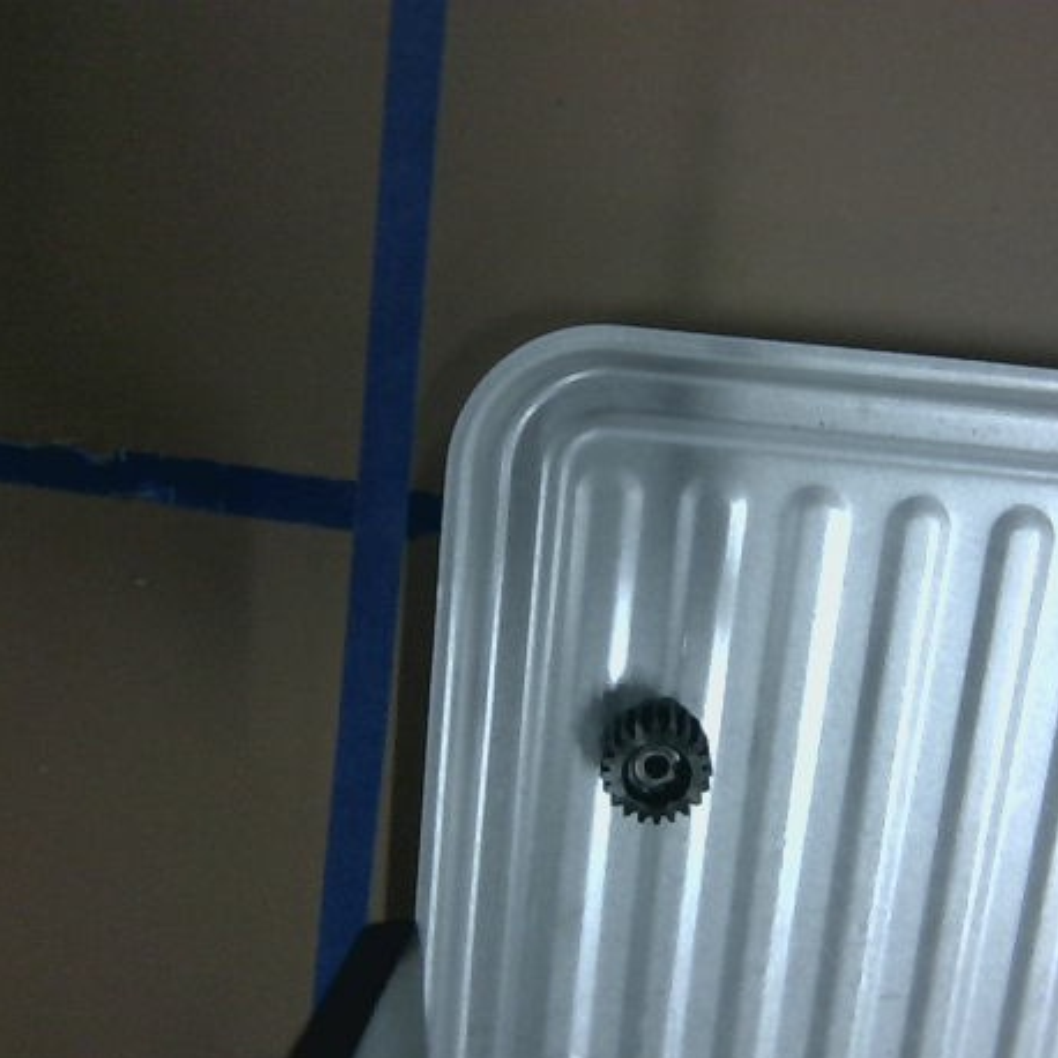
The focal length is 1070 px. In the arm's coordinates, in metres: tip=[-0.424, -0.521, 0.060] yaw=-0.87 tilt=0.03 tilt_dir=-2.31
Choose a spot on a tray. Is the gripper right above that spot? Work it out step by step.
Tray: pixel (844, 380)
Where the gripper would land: (720, 796)
Gap right in the picture ≈ 0.024 m
Gap up in the picture ≈ 0.083 m
Picture right, in the arm's axes = (cos(yaw), sin(yaw)) = (cos(-0.87), sin(-0.87)) = (0.645, -0.764)
Picture up, in the arm's axes = (-sin(yaw), cos(yaw)) = (0.764, 0.645)
Move = gap right * picture right + gap up * picture up = 0.024 * (0.645, -0.764) + 0.083 * (0.764, 0.645) = (0.079, 0.035) m
Target = tip + move = (-0.424, -0.521) + (0.079, 0.035) = (-0.345, -0.486) m
Length of the move = sqrt(0.079^2 + 0.035^2) = 0.086 m
Lined up (within 0.02 m)? 0.086 >= 0.02, so no
